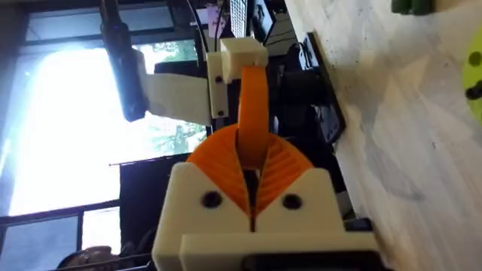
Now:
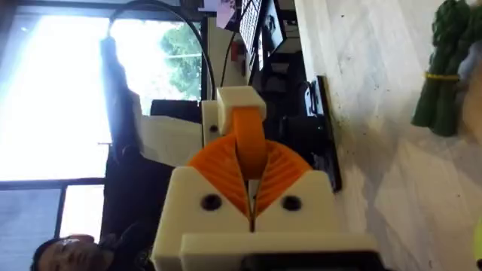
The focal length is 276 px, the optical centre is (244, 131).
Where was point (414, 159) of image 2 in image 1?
[403, 56]
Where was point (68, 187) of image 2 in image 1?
[85, 213]
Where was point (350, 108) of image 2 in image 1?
[341, 48]
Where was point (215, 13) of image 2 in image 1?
[207, 24]
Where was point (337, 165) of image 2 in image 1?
[338, 106]
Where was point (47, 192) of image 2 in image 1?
[65, 221]
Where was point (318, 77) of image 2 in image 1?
[309, 33]
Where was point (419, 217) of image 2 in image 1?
[417, 108]
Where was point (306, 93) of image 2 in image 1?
[300, 54]
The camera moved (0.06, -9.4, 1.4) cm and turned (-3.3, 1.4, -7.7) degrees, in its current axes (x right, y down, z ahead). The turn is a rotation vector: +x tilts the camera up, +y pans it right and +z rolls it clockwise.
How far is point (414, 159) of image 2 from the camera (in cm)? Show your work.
Same point in image 1: (403, 56)
Lens distortion: small
Corrected for the turn = (403, 56) rotated by (3.3, -1.4, 7.7) degrees = (406, 62)
Disparity in y = 62 - 159 = -97 px
Pixels from centre = 62 - 131 = -69 px
Depth = (focal length * move down - pixels from centre * move ahead) / disparity = (276 * (-9.4) - (-69) * 1.4) / (-97) = (-2594.4 - (-96.6)) / (-97) = -2497.8 / (-97) = 25.8 cm
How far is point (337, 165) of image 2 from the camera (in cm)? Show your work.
Same point in image 1: (338, 106)
Lens distortion: small
Corrected for the turn = (338, 106) rotated by (3.3, -1.4, 7.7) degrees = (335, 103)
Disparity in y = 103 - 165 = -62 px
Pixels from centre = 103 - 131 = -28 px
Depth = (focal length * move down - pixels from centre * move ahead) / disparity = (276 * (-9.4) - (-28) * 1.4) / (-62) = (-2594.4 - (-39.2)) / (-62) = -2555.2 / (-62) = 41.2 cm
